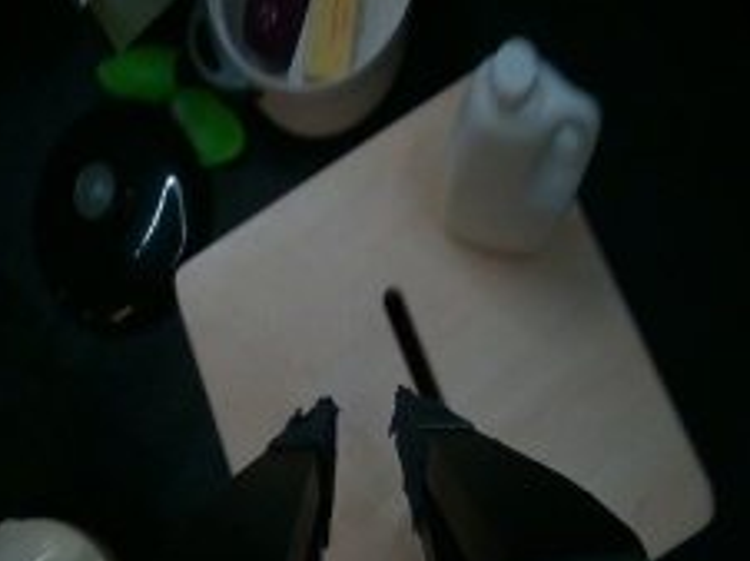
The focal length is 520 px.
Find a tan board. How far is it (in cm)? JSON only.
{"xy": [542, 353], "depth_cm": 18.6}
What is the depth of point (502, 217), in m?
0.170
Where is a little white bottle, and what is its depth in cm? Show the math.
Position in the image: (525, 137)
Opposite edges: (457, 127), (583, 169)
Apparent span = √((583 - 457)² + (169 - 127)²) = 133 px
Actual span ≈ 3.6 cm
Distance = focal length × actual span / apparent span = 520 × 3.6 / 133 = 14.1 cm
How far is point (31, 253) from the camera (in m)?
0.347
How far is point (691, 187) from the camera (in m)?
0.299
